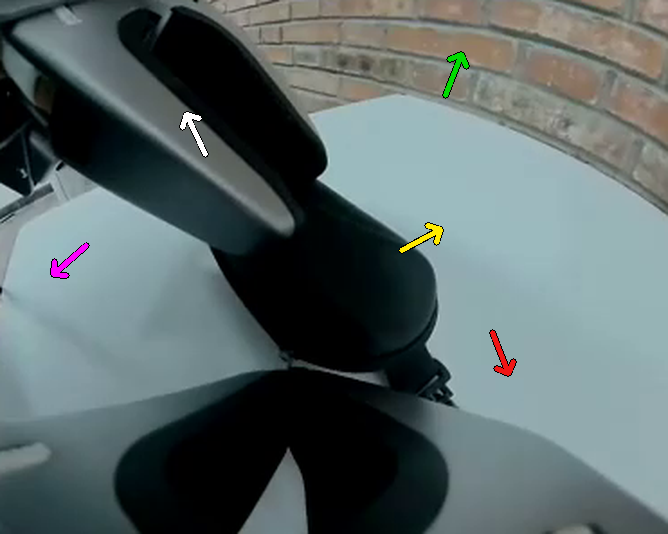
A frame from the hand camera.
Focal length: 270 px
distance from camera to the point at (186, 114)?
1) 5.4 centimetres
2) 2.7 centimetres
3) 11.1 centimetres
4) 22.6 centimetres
1) 5.4 centimetres
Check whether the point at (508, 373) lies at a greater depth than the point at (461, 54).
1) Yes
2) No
2) No
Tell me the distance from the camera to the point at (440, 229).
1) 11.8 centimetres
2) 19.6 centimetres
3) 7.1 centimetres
2) 19.6 centimetres
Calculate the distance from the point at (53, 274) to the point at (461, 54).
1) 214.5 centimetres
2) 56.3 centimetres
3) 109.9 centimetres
2) 56.3 centimetres
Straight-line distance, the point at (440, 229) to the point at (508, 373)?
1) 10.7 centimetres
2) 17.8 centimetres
1) 10.7 centimetres
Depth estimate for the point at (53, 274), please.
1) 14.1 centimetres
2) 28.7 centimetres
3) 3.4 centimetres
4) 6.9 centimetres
1) 14.1 centimetres
